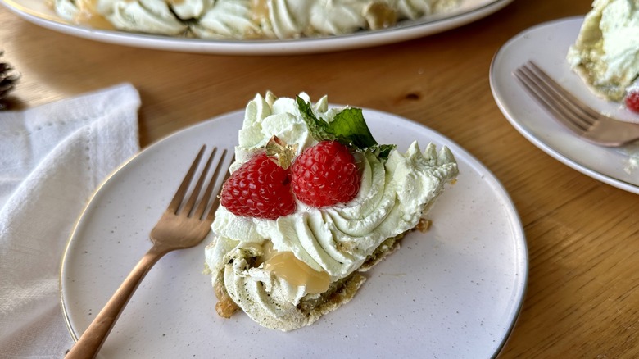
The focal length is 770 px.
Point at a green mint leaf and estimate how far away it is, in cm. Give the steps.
Position in the image: (343, 129)
Edge pixels: (297, 106), (391, 150)
Size in pixels = √((391 − 297)² + (150 − 106)²) = 104 px
Real size ≈ 3.6 cm
Distance = focal length × real size / size in pixels = 770 × 3.6 / 104 = 26.7 cm
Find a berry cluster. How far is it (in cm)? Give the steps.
Position in the image: (297, 180)
Edge pixels: (220, 198), (356, 167)
Size in pixels = √((356 − 220)² + (198 − 167)²) = 139 px
Real size ≈ 4.7 cm
Distance = focal length × real size / size in pixels = 770 × 4.7 / 139 = 26.0 cm
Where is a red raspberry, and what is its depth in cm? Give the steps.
Position in the image: (259, 190)
Edge pixels: (222, 190), (290, 189)
Size in pixels = √((290 − 222)² + (190 − 189)²) = 68 px
Real size ≈ 2.3 cm
Distance = focal length × real size / size in pixels = 770 × 2.3 / 68 = 26.0 cm
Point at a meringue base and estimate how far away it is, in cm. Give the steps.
Position in the image: (311, 301)
Edge pixels: (219, 315), (413, 229)
Size in pixels = √((413 − 219)² + (315 − 229)²) = 212 px
Real size ≈ 7.4 cm
Distance = focal length × real size / size in pixels = 770 × 7.4 / 212 = 26.9 cm
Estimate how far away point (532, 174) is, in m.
0.322
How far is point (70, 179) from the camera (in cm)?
32.9
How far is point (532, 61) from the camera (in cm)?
36.3
